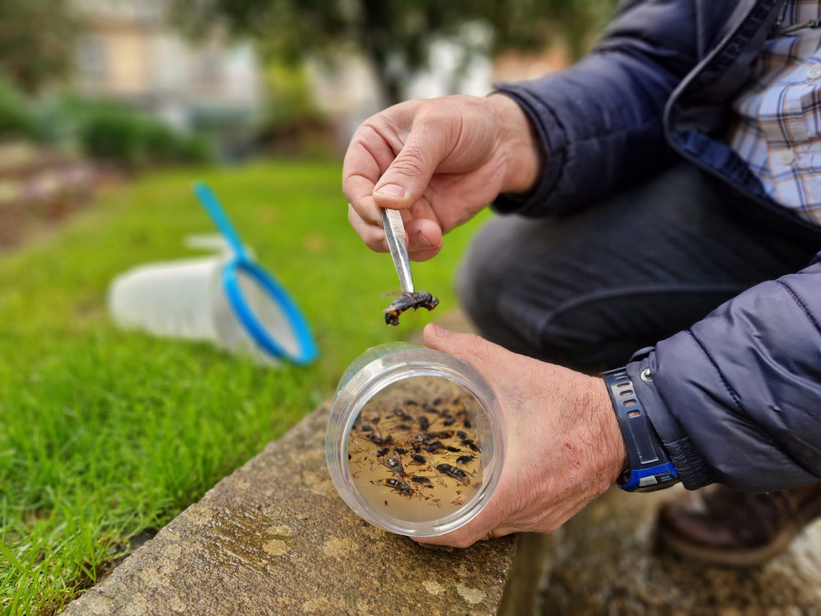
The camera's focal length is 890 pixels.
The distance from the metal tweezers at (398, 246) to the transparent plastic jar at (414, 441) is 0.11 m.
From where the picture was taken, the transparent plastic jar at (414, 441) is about 0.49 m away.
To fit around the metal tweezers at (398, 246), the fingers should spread 0.01 m.
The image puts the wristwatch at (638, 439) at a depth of 0.47 m.
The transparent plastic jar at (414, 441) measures 0.10 m across.
